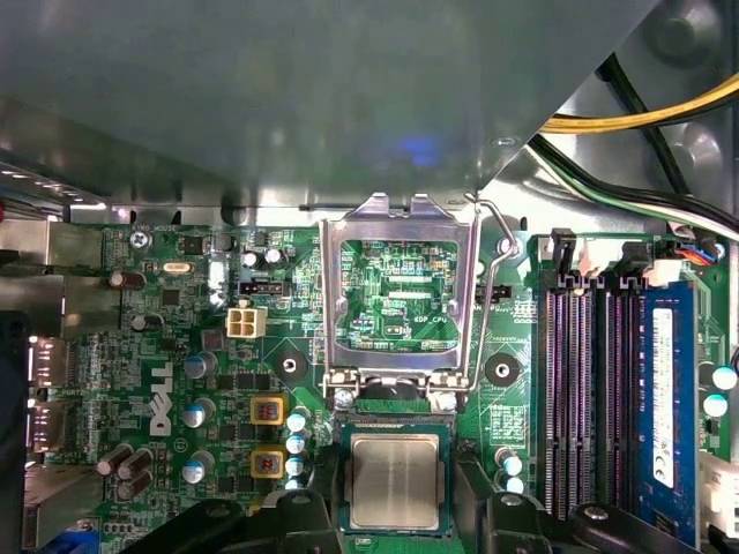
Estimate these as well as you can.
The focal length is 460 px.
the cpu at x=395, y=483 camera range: 154 mm
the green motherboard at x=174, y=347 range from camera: 164 mm
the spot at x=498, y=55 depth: 63 mm
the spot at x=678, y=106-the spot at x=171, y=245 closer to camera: the spot at x=678, y=106
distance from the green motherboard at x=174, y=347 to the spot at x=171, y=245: 37 mm
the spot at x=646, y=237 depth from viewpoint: 161 mm
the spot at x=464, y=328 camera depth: 147 mm
